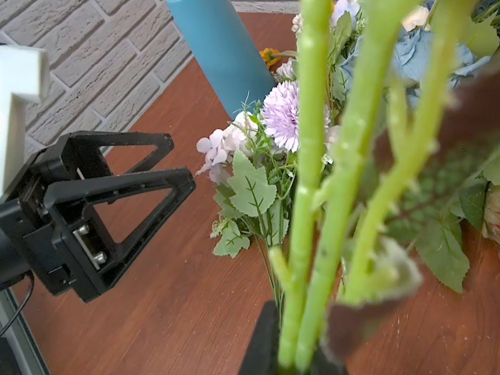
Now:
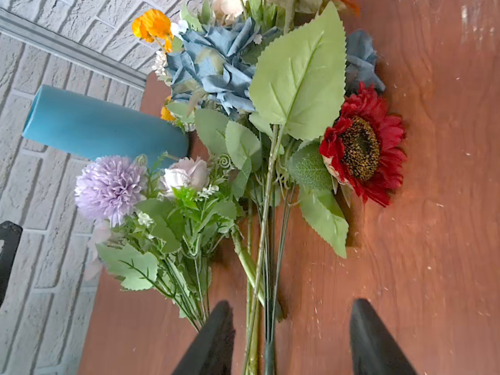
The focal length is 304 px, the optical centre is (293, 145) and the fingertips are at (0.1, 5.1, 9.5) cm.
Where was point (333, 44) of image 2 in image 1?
out of view
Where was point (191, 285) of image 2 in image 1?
[282, 236]
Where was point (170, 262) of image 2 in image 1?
[281, 206]
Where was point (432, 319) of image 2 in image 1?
out of view
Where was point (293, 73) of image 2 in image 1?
out of view
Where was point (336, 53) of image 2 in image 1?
out of view
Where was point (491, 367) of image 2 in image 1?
out of view
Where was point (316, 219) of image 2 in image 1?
[422, 244]
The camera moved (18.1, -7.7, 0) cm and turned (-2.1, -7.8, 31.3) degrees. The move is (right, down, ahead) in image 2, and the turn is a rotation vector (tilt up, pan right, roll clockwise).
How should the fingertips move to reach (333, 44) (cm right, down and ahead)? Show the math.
Match in image 1: out of view, so can't triangulate
Depth: about 19.9 cm
Right of the camera: about 2.6 cm
Down from the camera: about -6.2 cm
Offset = (right, down, depth) - fingertips = (2.6, -6.2, 19.9) - (0.1, 5.1, 9.5) = (2.5, -11.3, 10.4) cm
Would closing now pinch that exact spot? no
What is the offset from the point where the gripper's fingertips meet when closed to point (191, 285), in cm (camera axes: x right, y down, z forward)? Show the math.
Match in image 1: (282, 236)
Lens distortion: small
Corrected for the turn = (282, 236) rotated by (2.1, 7.8, -31.3) degrees = (368, 207)
Shift in x = 368 - 191 = 177 px
Pixels from centre = 368 - 293 = 75 px
Depth = (focal length * move right - pixels from centre * move ahead) / shift = (304 * 18.1 - 75 * 0) / 177 = (5502.4 - 0) / 177 = 5502.4 / 177 = 31.1 cm
Right of the camera: about -10.4 cm
Down from the camera: about 13.4 cm
Offset = (right, down, depth) - fingertips = (-10.4, 13.4, 31.1) - (0.1, 5.1, 9.5) = (-10.5, 8.3, 21.6) cm
Would closing now pinch that exact spot? no
